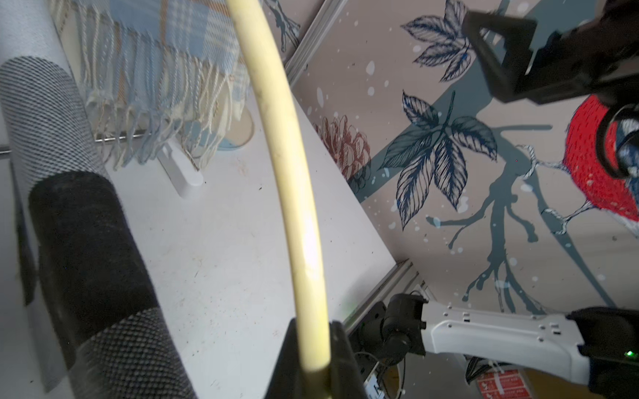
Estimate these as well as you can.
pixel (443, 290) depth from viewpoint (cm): 74
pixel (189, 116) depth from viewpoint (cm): 36
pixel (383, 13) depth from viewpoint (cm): 67
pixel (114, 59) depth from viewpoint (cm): 31
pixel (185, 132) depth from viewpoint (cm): 39
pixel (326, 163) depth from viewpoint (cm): 76
